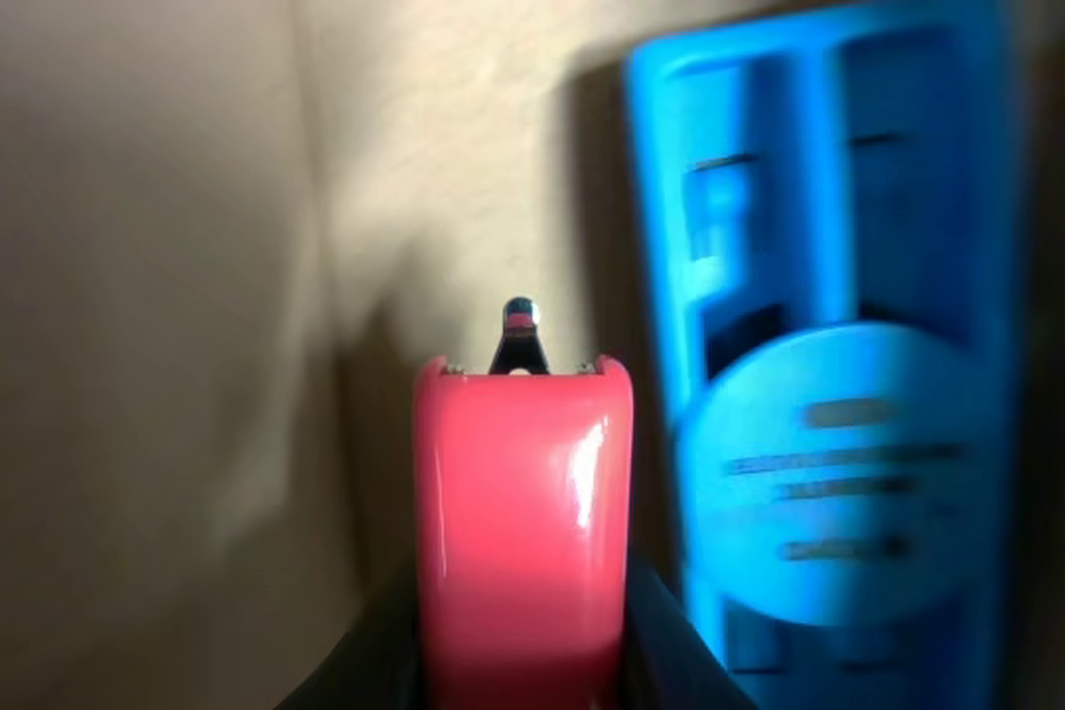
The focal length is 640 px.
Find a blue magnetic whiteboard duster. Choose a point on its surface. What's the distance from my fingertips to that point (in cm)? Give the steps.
Where the fingertips would meet: at (505, 582), depth ≈ 9.5 cm
Blue magnetic whiteboard duster: at (825, 119), depth ≈ 9.2 cm
Ahead = object depth - fingertip depth = 9.2 - 9.5 = -0.3 cm
Right of the fingertips ≈ 4.6 cm
Down from the fingertips ≈ -6.8 cm
Straight-line distance = sqrt(ahead^2 + right^2 + down^2) = sqrt((-0.3)^2 + 4.6^2 + (-6.8)^2) = 8.2 cm
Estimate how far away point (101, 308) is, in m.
0.14
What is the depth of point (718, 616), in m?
0.11
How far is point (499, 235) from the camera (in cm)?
12.4
